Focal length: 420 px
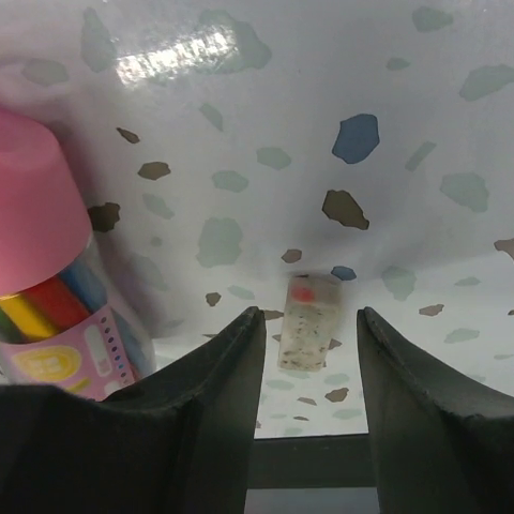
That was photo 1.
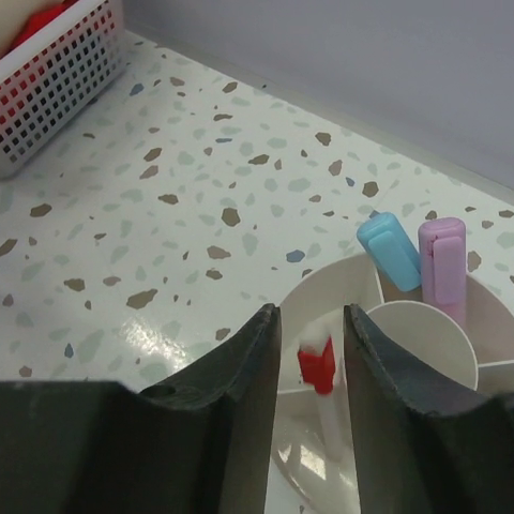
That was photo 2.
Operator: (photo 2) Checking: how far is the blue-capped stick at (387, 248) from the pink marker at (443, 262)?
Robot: ~3.0 cm.
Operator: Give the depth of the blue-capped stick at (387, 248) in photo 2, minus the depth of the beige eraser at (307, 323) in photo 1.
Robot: 5.9 cm.
